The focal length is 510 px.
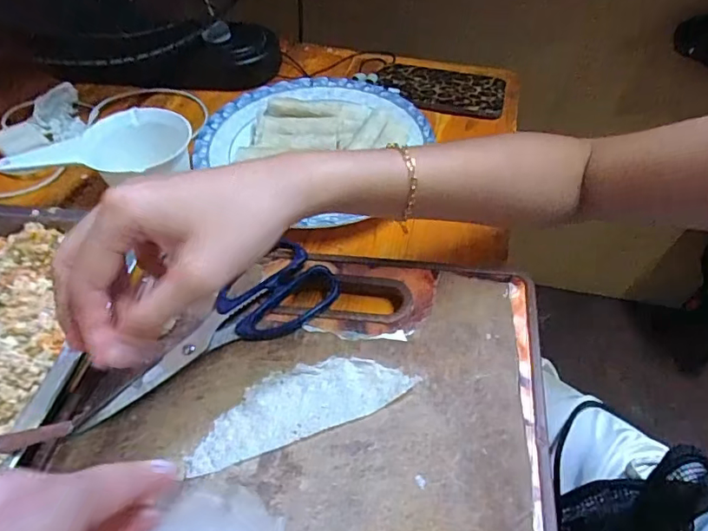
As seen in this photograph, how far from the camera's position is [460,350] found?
0.35 m

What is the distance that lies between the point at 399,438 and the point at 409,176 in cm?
15.9

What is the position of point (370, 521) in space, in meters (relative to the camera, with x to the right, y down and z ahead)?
(0.011, 0.139, 0.290)

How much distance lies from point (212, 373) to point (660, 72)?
895 millimetres

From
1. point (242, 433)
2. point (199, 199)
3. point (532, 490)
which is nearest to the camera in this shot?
point (199, 199)

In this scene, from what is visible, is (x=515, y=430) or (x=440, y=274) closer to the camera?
(x=515, y=430)

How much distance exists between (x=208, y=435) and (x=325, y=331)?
0.10 m

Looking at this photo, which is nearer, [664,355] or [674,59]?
[674,59]

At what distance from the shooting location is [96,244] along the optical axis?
24.5 centimetres

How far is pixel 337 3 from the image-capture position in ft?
2.48

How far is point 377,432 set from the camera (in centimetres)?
32.1

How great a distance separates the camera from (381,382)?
1.116 feet

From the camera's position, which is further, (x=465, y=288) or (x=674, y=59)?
(x=674, y=59)

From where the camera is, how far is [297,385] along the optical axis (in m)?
0.34

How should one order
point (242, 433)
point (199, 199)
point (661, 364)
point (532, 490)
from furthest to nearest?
point (661, 364)
point (242, 433)
point (532, 490)
point (199, 199)

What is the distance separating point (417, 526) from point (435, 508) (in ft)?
0.04

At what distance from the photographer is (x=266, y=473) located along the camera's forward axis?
1.025ft

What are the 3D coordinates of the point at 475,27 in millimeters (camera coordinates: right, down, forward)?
(198, -387, 775)

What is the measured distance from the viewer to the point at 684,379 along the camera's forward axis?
1100 mm

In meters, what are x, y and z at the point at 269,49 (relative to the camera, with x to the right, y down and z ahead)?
(-0.100, -0.262, 0.610)

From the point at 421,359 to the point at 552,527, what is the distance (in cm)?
12.3

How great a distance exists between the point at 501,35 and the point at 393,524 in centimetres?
78.1

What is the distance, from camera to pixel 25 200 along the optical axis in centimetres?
49.8
